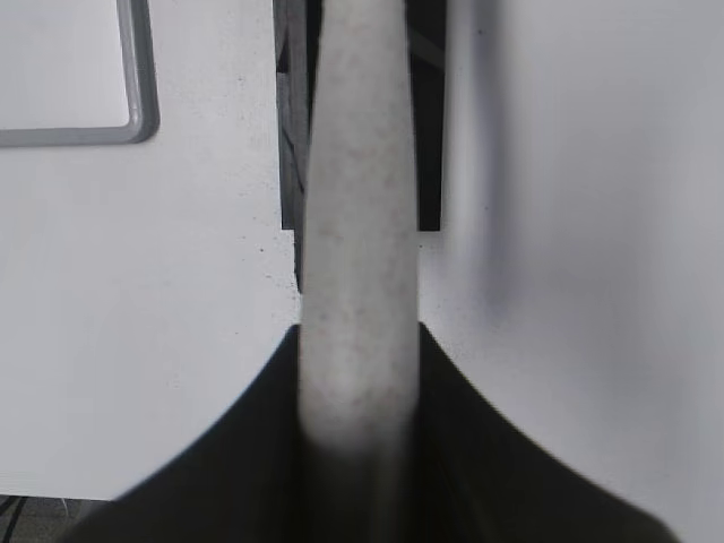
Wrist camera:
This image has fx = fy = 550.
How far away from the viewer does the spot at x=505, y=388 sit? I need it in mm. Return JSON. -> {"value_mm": 291}
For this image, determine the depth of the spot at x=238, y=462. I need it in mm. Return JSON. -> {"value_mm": 70}
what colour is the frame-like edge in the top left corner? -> It's grey.
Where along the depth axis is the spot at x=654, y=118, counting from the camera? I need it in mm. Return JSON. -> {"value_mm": 257}
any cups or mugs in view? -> No, there are no cups or mugs in view.
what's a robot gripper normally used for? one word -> Grasping
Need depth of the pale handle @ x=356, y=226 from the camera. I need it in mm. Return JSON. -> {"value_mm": 80}
